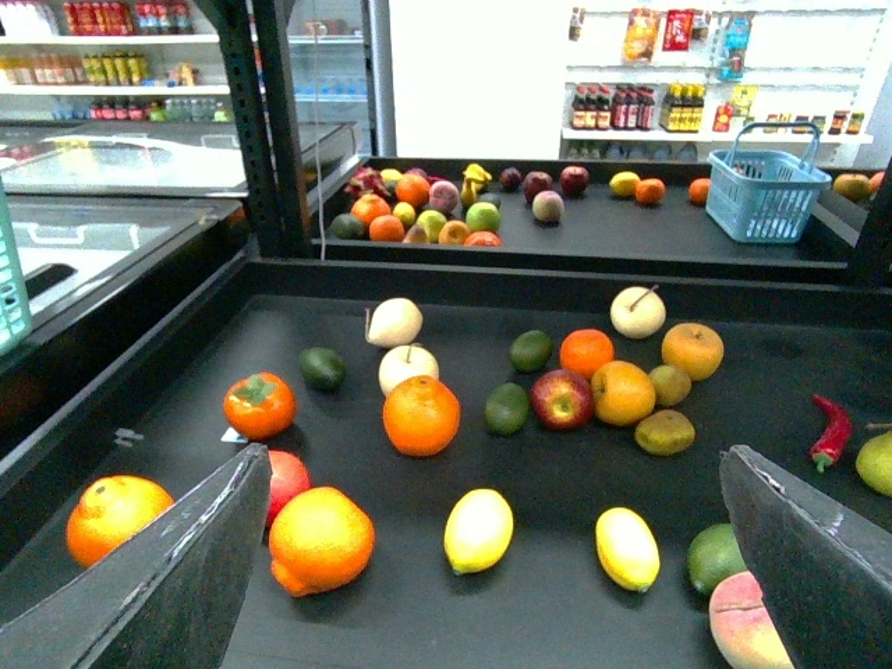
the persimmon located at 259,404 real width (mm) = 87
the persimmon located at 259,404 / the black shelf tray located at 558,613 distance (mm) = 430
farthest of the persimmon located at 259,404 and the blue basket located at 767,188 = blue basket
the black shelf tray located at 558,613 depth value (mm) = 526
the red chili located at 831,429 range from camera (mm) = 756
